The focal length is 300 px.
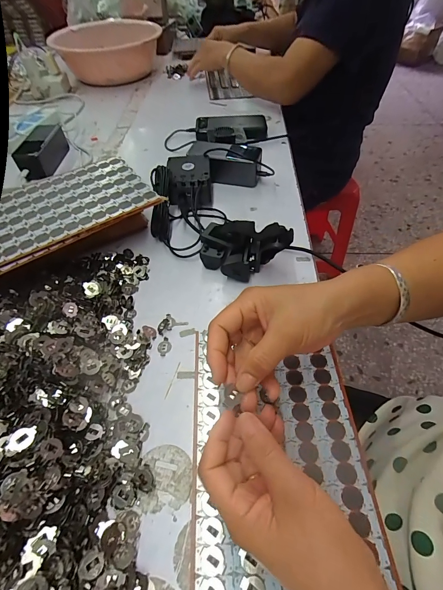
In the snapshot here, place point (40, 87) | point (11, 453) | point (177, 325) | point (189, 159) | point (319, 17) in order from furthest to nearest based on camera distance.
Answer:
point (40, 87) → point (319, 17) → point (189, 159) → point (177, 325) → point (11, 453)

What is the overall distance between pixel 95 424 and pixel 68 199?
0.984 ft

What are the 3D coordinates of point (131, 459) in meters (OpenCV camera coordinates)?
(-0.084, 0.154, 0.278)

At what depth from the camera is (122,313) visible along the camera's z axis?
0.38 metres

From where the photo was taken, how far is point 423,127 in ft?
6.97

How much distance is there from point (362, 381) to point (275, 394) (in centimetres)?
99.8

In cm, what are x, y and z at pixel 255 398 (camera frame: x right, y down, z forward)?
(2.7, 8.5, 24.2)

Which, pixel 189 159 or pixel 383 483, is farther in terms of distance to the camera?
pixel 189 159

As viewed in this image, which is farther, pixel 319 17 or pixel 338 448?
pixel 319 17

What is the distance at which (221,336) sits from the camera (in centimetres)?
24.4

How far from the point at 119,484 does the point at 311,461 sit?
176 millimetres

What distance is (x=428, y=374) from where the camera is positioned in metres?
1.08

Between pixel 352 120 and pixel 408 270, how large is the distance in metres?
0.70

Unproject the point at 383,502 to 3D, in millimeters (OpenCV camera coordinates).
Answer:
(155, 198, 282)

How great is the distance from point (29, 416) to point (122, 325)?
0.13 metres

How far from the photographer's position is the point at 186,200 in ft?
1.59

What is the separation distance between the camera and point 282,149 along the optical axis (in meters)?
0.62

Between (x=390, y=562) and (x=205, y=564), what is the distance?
0.14 m

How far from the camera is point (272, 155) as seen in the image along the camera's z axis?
0.59 metres

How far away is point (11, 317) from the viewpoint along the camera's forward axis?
0.33 metres

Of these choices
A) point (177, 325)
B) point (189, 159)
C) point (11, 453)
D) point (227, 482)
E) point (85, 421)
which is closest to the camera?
point (227, 482)

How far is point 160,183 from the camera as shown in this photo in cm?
45.7

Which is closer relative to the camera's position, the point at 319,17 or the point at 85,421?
the point at 85,421
